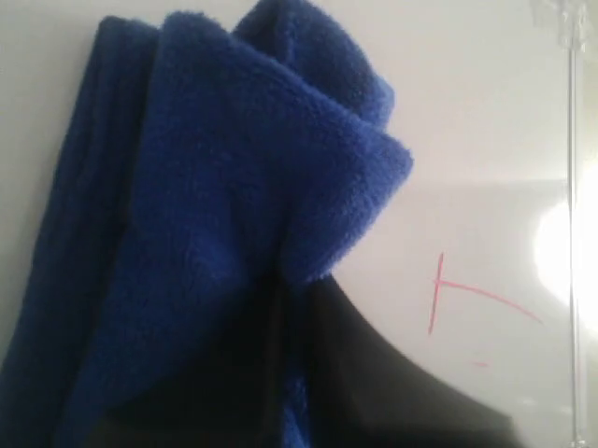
Estimate the camera's range to the blue cloth located at 216,215. 10.5 centimeters
Distance of pixel 269,272 from the lens? 10.9 centimeters
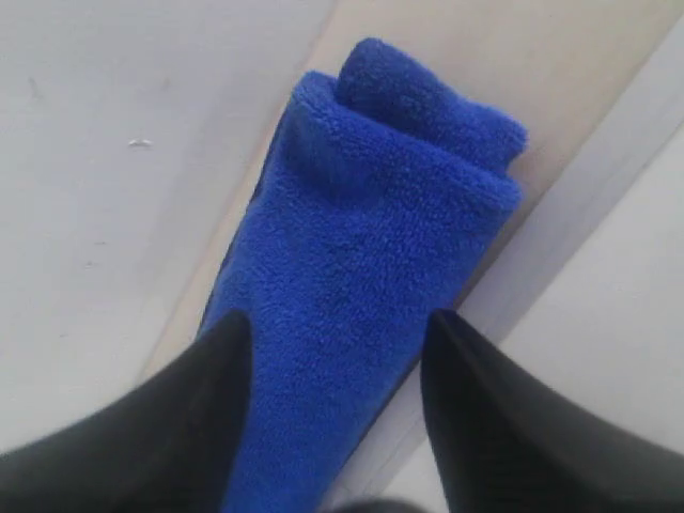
Estimate the camera's range to the cloth located at 374,214. 14.1 centimeters
Distance of pixel 534,200 from the lens? 14.7 centimeters
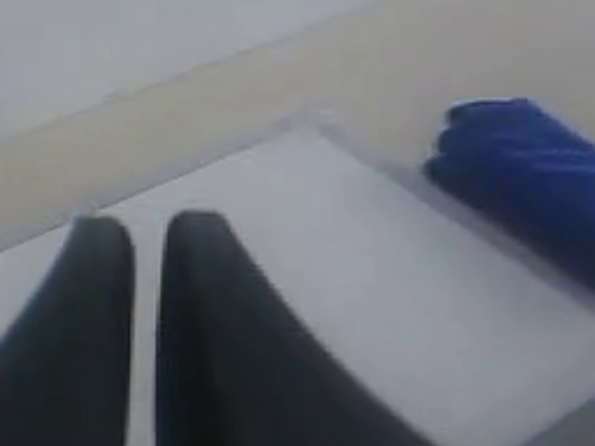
Estimate the camera's range to pixel 8,112. 77.3 centimeters
Distance of the whiteboard located at 389,310 from the lens? 63.5 centimeters
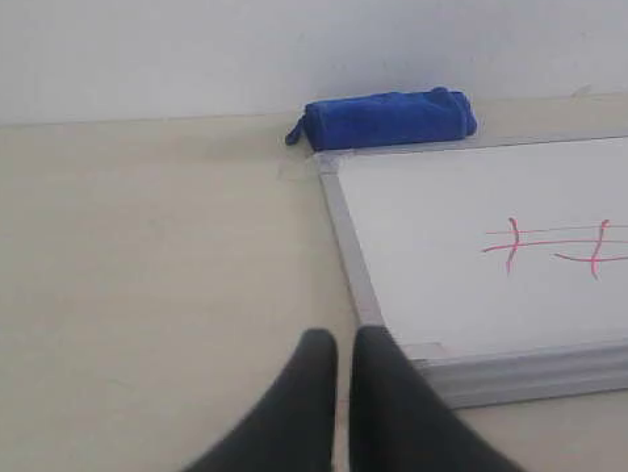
Estimate the camera's range to pixel 8,253. 48.2 centimeters
Distance of the whiteboard located at 560,242 from the lens? 46.3 centimeters
